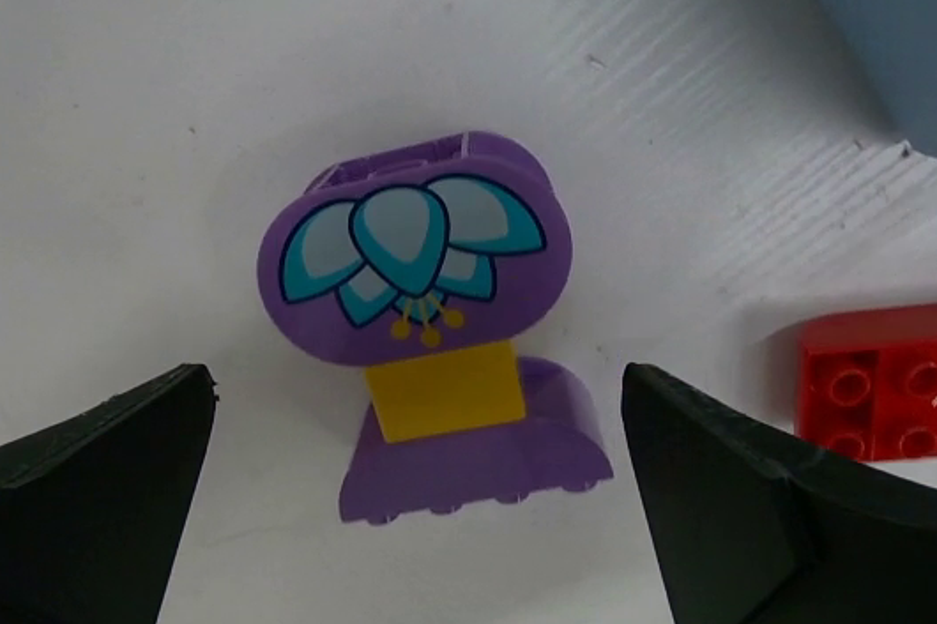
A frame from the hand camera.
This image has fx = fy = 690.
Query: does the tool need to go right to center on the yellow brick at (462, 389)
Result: Yep.
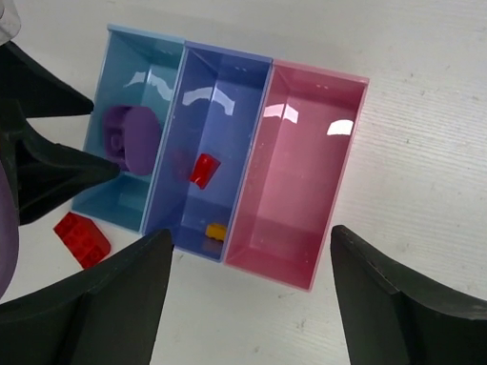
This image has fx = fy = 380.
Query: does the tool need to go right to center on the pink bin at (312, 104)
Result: Yep.
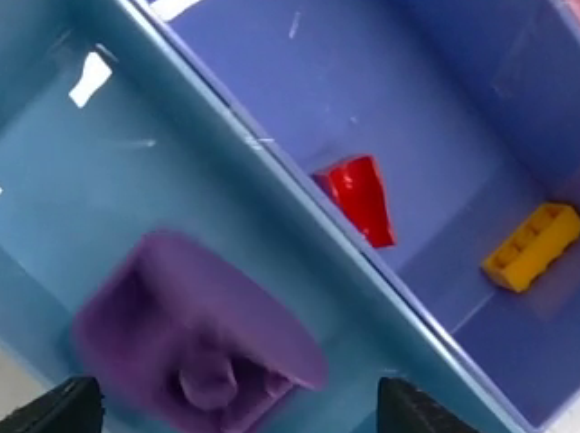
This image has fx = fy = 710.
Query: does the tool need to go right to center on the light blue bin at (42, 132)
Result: Nope.
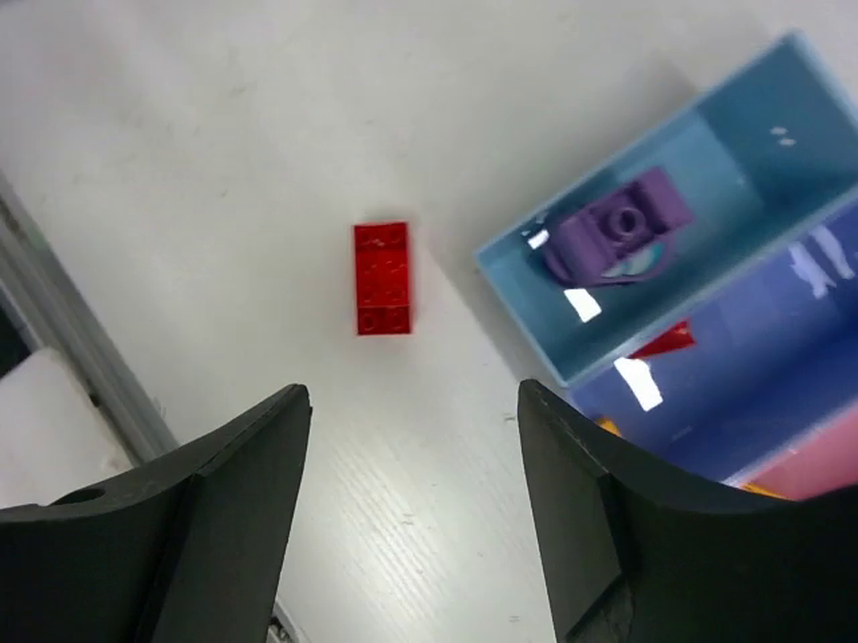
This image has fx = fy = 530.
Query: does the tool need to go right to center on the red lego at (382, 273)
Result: Nope.
